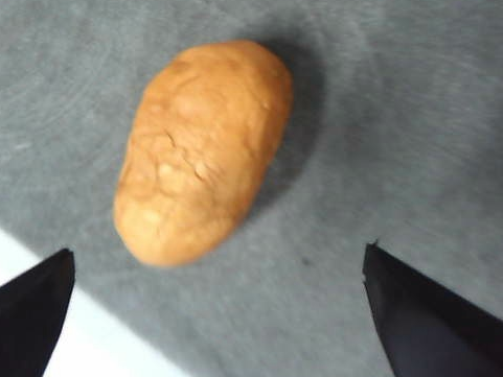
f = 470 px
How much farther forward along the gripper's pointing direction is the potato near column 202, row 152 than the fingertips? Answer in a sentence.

The approach depth from the fingertips to the potato near column 202, row 152 is about 4 cm.

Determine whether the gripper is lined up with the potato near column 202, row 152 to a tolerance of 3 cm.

yes

